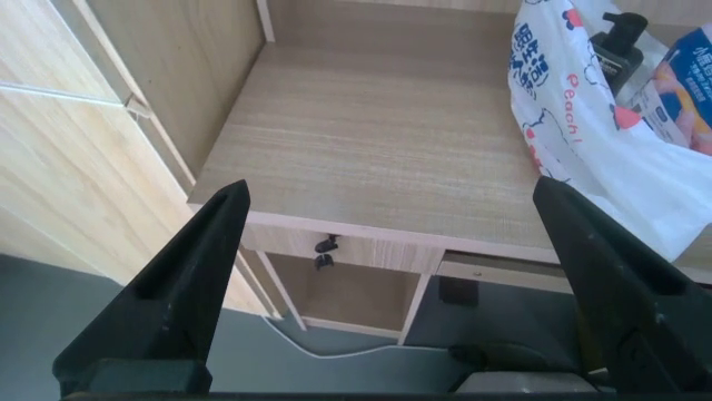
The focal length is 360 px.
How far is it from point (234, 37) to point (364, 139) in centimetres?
24.0

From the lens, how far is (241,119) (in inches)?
19.65

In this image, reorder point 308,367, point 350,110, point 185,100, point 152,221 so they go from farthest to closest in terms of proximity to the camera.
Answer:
point 308,367 → point 152,221 → point 350,110 → point 185,100

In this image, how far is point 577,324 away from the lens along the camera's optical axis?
105.4 centimetres

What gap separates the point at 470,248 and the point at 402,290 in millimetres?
572

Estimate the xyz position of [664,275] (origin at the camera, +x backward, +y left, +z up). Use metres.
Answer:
(-0.087, -0.073, -0.016)

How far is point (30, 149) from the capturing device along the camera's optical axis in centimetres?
47.2

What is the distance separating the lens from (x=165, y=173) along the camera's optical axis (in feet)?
1.49

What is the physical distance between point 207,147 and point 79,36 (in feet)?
0.68

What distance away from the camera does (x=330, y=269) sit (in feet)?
3.24

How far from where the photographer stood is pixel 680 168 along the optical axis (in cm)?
31.0

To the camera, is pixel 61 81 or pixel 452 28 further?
pixel 452 28

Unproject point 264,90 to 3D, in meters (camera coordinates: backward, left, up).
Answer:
(-0.533, 0.135, 0.169)

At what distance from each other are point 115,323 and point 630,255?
12.4 cm

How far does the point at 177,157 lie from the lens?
0.45m

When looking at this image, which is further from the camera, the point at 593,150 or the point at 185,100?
the point at 185,100

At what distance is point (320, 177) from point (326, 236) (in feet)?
0.25

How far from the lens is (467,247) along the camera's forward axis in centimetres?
41.3

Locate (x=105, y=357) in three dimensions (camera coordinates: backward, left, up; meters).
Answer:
(-0.069, 0.048, -0.028)

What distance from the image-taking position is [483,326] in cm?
104.9

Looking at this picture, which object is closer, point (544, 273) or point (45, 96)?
point (45, 96)

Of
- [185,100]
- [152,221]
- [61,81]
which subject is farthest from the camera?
[152,221]

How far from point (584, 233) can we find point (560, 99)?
351mm
